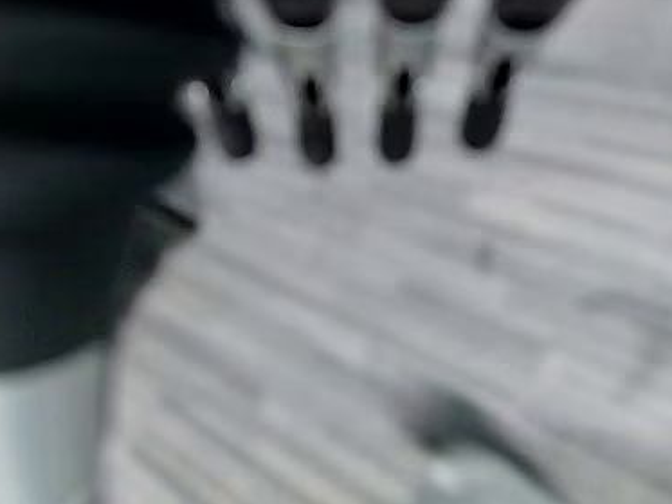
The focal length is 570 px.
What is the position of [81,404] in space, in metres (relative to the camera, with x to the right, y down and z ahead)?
(-0.072, 0.043, 0.167)

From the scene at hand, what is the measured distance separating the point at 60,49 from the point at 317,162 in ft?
0.314

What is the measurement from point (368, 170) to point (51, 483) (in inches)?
24.96

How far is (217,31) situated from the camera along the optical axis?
0.069 m

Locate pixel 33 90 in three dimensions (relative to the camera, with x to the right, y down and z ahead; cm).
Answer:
(-3.4, -1.8, 6.6)

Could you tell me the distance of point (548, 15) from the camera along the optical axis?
92 millimetres

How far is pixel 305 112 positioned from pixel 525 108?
60.8 centimetres

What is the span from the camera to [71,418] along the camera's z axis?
166 millimetres

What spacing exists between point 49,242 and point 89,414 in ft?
0.331

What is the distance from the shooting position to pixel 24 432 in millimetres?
159

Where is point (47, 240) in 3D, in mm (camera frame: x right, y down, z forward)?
(-43, -2, 88)

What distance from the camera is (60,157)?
7.0 centimetres

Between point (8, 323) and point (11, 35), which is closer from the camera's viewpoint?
point (11, 35)

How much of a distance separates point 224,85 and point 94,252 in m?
0.044

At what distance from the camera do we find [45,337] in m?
0.112

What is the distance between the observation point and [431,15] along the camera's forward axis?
10.7 cm

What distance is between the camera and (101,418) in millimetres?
183

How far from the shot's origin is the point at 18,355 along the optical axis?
0.113 m
